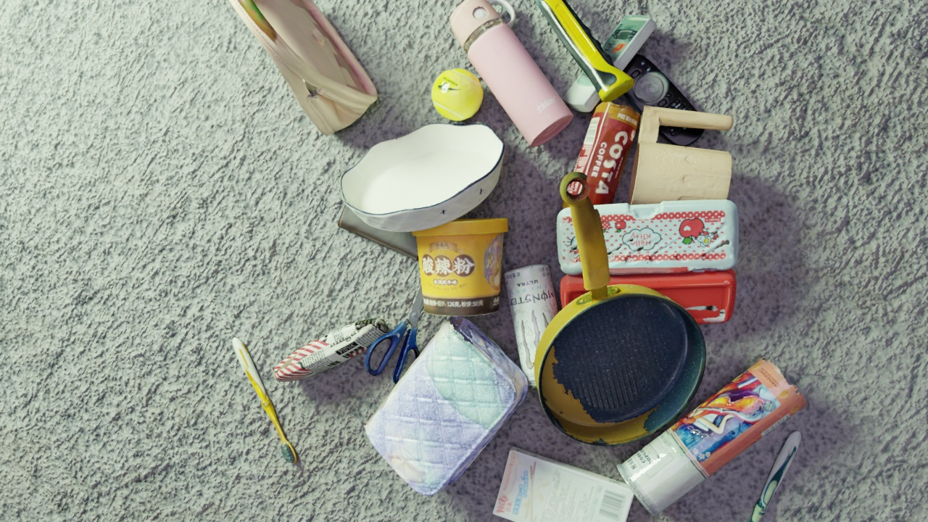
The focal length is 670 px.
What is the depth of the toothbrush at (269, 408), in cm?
90.4
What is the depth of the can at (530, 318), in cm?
82.0
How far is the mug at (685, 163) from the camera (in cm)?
78.3
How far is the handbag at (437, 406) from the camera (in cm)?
81.7
